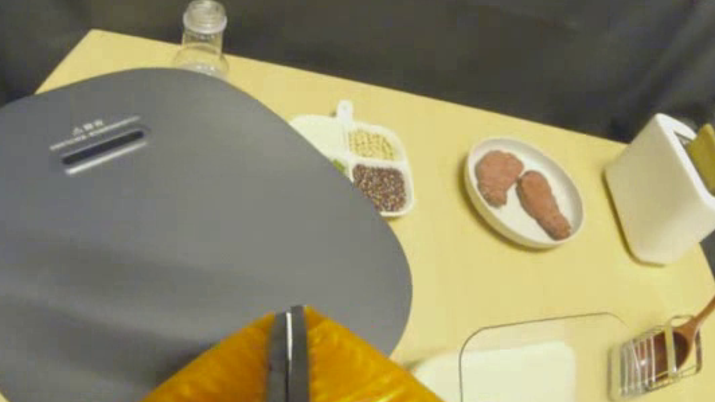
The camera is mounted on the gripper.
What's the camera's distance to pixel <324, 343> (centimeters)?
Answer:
I'd say 12.5 cm.
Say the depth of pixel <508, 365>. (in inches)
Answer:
The camera is 16.9 in from pixel <508, 365>.
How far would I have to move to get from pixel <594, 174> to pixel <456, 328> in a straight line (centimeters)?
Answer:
Estimated: 48.0 cm.
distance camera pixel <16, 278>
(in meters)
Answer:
Looks like 0.143 m.
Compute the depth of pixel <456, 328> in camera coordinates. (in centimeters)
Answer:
Close to 45.2 cm.
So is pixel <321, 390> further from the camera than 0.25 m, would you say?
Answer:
no
